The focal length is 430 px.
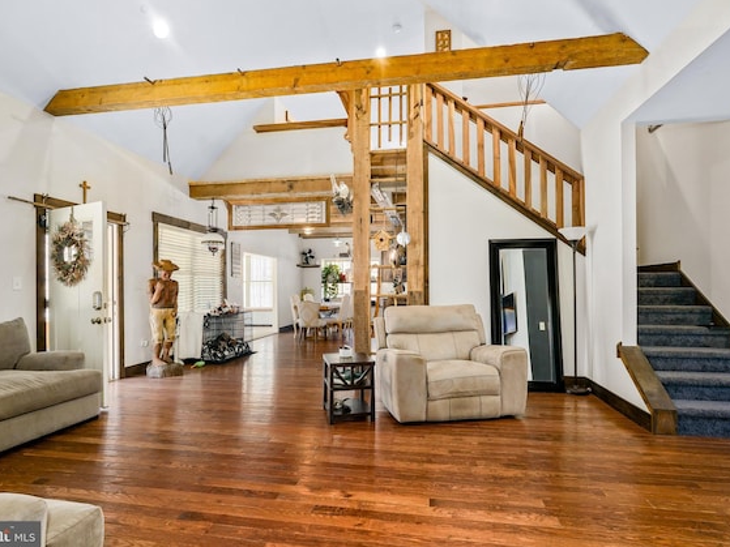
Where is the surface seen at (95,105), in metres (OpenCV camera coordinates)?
(-2.59, -1.62, 4.14)

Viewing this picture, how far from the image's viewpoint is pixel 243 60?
4883mm

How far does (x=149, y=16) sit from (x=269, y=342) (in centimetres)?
598

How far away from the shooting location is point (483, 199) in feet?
16.2

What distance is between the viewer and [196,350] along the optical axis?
649cm

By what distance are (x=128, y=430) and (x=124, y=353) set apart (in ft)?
7.97

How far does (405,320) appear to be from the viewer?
4.03 m

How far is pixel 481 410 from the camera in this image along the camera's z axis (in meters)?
3.51

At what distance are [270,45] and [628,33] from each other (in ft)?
11.6

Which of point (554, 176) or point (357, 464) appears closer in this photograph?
point (357, 464)

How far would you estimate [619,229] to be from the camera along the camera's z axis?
3791mm

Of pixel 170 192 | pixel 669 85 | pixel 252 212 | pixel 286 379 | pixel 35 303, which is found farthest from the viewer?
pixel 252 212

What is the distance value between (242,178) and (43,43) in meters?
3.34

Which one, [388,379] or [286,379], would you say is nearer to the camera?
[388,379]

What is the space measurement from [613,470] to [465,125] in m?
3.78

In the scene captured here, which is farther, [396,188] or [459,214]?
[396,188]

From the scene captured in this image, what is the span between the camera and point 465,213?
4957 mm

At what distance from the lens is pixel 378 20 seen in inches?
199

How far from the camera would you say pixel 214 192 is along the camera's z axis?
6977 mm

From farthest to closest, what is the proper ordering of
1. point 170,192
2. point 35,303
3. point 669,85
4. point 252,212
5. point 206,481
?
point 252,212 > point 170,192 > point 35,303 > point 669,85 > point 206,481

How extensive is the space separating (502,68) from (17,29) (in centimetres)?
404

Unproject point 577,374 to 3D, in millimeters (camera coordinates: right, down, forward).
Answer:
(2346, 1108, 4687)

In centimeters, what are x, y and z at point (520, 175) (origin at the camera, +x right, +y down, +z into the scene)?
(195, -122, 532)
